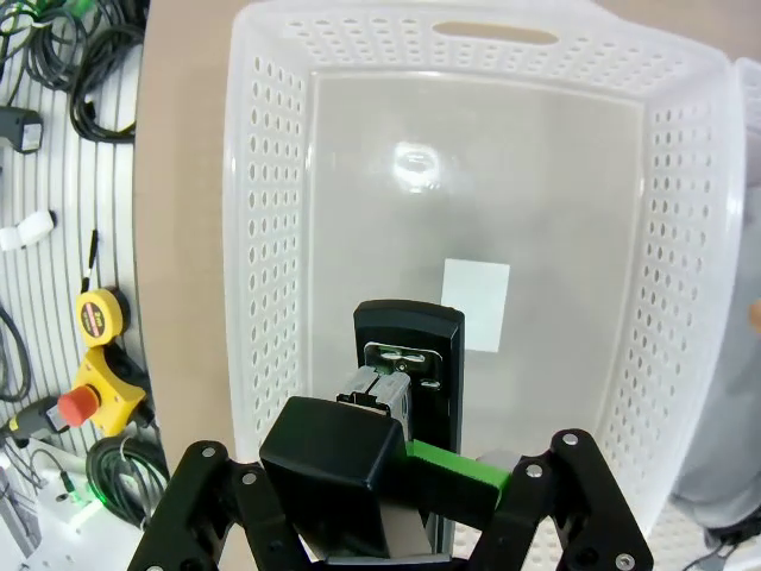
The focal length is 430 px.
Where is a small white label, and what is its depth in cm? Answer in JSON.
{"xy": [476, 305], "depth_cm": 23.3}
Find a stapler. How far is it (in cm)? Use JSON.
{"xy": [410, 347], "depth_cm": 12.3}
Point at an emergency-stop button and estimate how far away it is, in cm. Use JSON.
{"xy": [83, 399], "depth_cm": 37.0}
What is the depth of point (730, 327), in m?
0.20
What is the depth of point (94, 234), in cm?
40.7
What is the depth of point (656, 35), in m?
0.13
